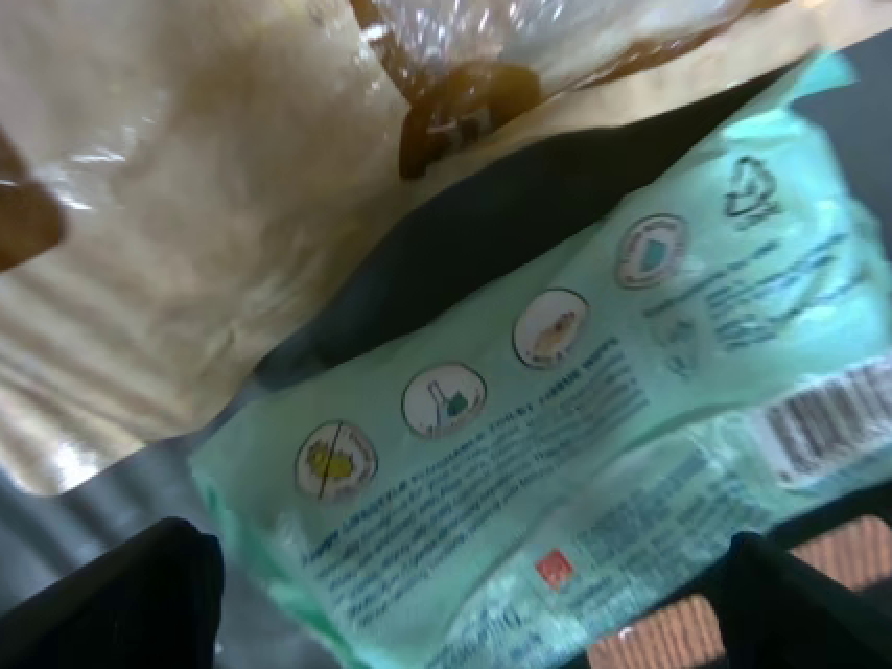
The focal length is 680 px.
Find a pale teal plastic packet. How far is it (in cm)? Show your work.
Position in the image: (485, 488)
Edge pixels: (297, 616), (882, 254)
Apparent size = sqrt((882 - 297)^2 + (616 - 254)^2) = 688 px
Real size: about 11.4 cm
Distance from the camera = focal length * real size / apparent size = 680 * 11.4 / 688 = 11.3 cm
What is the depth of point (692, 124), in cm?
11.3
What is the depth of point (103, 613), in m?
0.070
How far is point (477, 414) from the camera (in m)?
0.107
